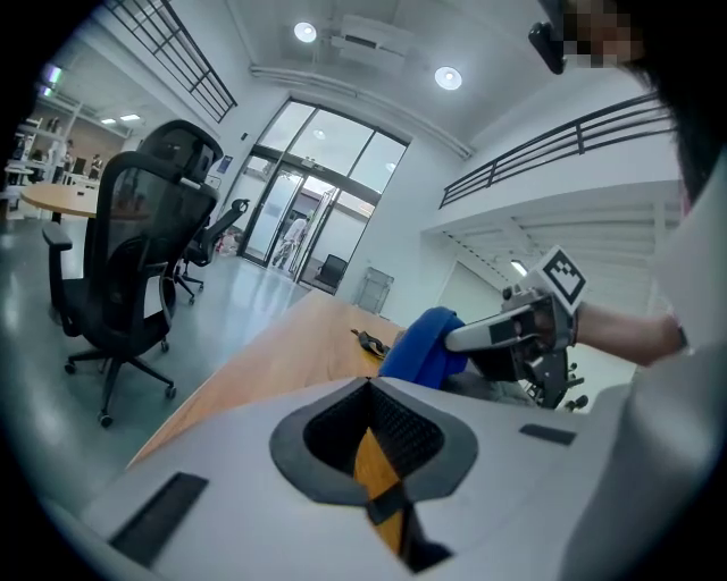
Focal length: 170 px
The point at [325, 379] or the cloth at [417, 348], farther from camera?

It would be the point at [325, 379].

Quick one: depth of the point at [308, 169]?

I'd say 3.507 metres.

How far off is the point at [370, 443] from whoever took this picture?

The depth is 0.191 metres.

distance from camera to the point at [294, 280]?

Depth: 3.936 metres.

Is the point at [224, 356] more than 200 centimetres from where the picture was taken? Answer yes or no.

No

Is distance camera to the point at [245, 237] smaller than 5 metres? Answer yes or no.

Yes

